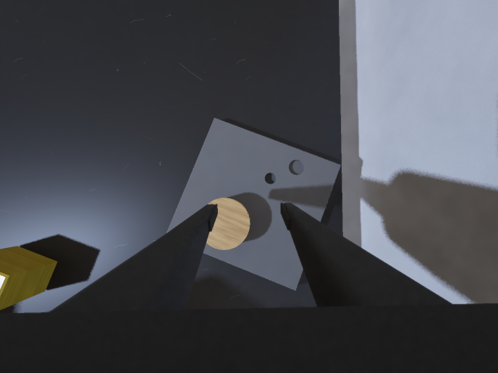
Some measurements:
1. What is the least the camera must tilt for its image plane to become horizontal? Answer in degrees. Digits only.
5
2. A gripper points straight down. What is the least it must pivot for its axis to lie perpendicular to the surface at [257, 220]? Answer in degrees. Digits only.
0
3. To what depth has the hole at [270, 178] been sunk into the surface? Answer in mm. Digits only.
6
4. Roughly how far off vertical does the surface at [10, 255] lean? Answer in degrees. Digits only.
0
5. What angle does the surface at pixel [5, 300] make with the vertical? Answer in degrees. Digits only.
0
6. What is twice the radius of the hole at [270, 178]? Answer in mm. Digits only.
10
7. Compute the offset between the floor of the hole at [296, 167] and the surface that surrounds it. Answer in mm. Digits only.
4
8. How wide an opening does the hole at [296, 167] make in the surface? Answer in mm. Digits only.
14
